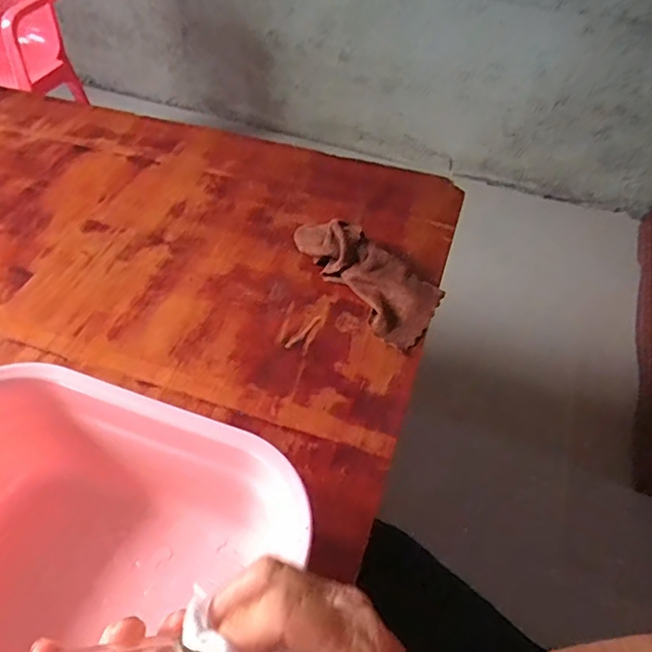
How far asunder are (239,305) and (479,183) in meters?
1.295

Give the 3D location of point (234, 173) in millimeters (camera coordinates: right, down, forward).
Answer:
(-133, -220, 811)

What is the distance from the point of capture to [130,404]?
422 millimetres

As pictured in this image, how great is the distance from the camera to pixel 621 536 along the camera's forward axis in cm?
112.1

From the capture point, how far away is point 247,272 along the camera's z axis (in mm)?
674

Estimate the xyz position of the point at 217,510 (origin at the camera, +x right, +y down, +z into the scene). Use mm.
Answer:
(-90, 153, 464)

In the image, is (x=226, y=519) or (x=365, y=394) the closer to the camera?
(x=226, y=519)

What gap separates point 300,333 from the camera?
24.36 inches

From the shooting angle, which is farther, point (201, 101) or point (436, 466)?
point (201, 101)

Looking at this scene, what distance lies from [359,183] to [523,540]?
85.9 cm

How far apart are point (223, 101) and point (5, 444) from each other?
1.611 metres

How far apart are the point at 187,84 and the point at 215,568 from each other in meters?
1.707

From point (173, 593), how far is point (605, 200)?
5.319 feet

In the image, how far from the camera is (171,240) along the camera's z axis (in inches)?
27.93

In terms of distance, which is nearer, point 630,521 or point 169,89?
point 630,521

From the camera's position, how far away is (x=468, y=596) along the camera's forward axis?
55.1cm

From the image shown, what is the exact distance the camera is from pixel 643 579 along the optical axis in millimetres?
1122

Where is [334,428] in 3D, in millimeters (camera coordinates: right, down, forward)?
(9, 99, 540)

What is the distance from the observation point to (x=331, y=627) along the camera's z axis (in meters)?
0.235

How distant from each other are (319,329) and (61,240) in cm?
35.4

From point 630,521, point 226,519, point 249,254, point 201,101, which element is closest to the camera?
point 226,519

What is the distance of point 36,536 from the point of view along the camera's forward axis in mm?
460

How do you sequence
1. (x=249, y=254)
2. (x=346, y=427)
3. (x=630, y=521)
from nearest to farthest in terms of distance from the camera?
(x=346, y=427) < (x=249, y=254) < (x=630, y=521)
